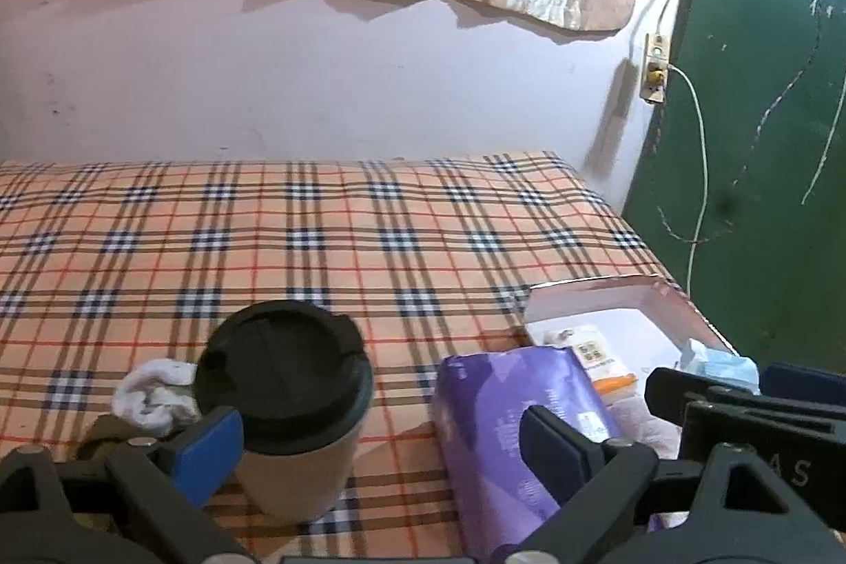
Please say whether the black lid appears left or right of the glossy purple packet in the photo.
Left.
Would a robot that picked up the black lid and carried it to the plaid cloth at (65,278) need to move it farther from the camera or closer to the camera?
Farther.
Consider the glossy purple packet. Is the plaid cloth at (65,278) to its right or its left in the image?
Left.
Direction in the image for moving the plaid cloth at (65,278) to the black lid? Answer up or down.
Down.
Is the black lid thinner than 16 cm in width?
Yes.
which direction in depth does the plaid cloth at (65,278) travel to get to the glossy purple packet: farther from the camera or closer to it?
Closer.
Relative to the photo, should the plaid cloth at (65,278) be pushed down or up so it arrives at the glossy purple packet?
Down.
